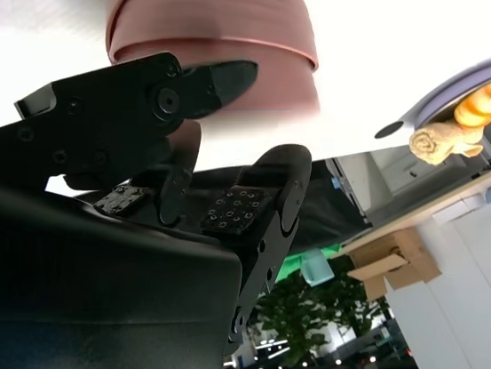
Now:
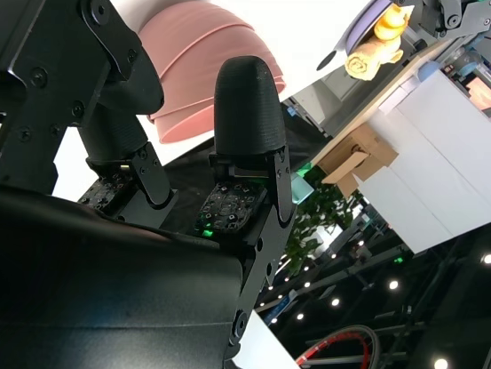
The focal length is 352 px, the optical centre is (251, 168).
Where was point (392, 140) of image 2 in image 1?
[439, 257]
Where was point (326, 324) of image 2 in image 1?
out of view
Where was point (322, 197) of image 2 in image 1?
[344, 292]
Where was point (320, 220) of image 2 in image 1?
[334, 315]
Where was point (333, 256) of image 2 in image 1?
[338, 362]
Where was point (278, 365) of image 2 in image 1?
out of view
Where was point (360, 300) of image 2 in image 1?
out of view
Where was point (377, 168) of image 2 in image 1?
[413, 280]
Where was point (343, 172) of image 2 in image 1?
[374, 271]
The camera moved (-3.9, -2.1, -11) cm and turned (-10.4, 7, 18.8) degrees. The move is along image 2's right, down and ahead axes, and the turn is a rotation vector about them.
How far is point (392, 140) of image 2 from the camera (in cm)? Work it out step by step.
Same point in image 1: (439, 257)
Lens distortion: small
Without the rotation = (439, 257) rotated by (10.4, -7, -18.8) degrees = (392, 136)
Shift in y = 136 − 140 = -4 px, too small to triangulate
Estimated depth ≈ 236.4 cm
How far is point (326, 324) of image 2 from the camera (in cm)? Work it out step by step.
Same point in image 1: out of view, so can't triangulate
Estimated depth ≈ 507.4 cm
